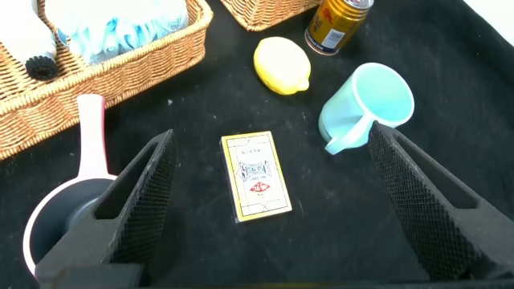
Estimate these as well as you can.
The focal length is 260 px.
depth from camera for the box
291 mm
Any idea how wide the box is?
62 mm
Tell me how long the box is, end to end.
96 mm
